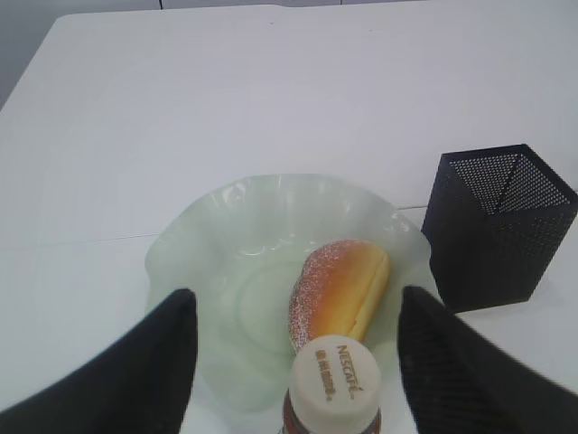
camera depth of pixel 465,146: 0.54 metres
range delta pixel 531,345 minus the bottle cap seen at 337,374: 0.19 metres
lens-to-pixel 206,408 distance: 0.31 metres
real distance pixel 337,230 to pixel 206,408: 0.18 metres
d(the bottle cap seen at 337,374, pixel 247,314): 0.22 metres
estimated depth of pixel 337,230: 0.40 metres
